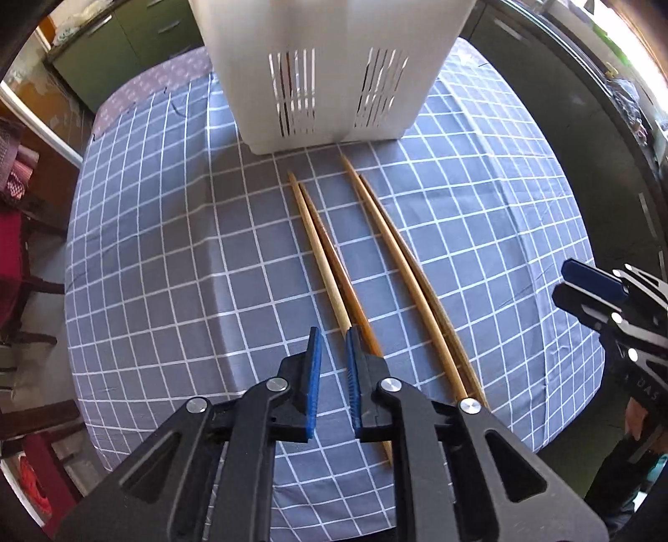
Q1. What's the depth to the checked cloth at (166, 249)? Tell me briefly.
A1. Maybe 7 inches.

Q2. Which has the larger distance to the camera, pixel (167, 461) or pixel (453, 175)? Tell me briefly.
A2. I'd go with pixel (453, 175).

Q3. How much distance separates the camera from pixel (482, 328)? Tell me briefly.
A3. Somewhere near 7 inches.

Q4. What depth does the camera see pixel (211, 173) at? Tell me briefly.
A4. Around 7 inches.

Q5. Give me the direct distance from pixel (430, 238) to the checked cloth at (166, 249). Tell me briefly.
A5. It's about 8 inches.

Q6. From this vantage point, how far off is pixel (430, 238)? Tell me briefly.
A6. It's about 7 inches away.

